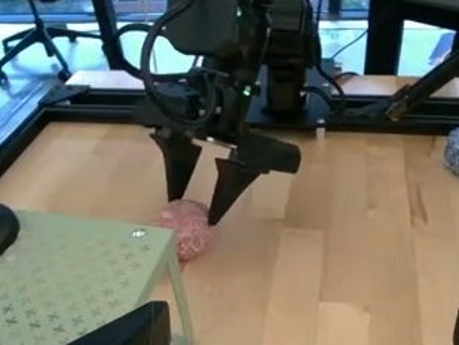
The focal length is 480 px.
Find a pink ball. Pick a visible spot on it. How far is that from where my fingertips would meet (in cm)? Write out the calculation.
Where the fingertips would meet: pixel (310, 323), depth: about 11.0 cm
Pink ball: pixel (183, 217), depth: about 50.3 cm
Ahead = object depth - fingertip depth = 50.3 - 11.0 = 39.3 cm
Right of the fingertips: about -9.6 cm
Down from the fingertips: about -4.2 cm
Distance = sqrt(ahead^2 + right^2 + down^2) = sqrt(39.3^2 + (-9.6)^2 + (-4.2)^2) = 40.7 cm
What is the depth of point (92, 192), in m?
0.606
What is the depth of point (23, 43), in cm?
292.4
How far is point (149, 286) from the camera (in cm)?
31.1
